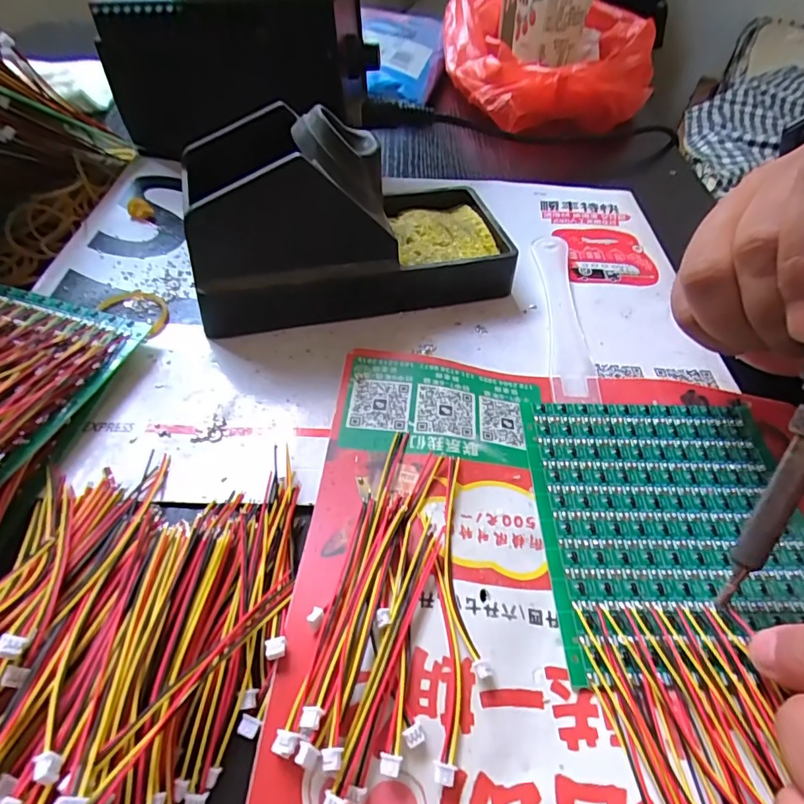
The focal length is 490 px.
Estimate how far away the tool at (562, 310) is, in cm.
24.6
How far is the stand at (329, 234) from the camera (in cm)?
23.0
